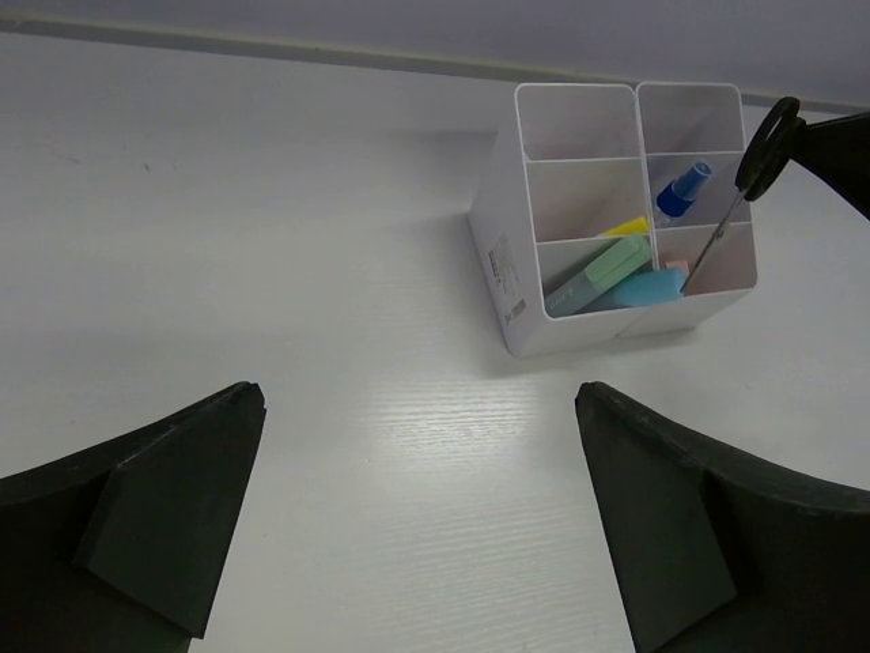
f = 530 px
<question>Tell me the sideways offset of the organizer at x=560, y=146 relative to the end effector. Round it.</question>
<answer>10 cm right</answer>
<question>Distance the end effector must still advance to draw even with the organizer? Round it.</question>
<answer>29 cm</answer>
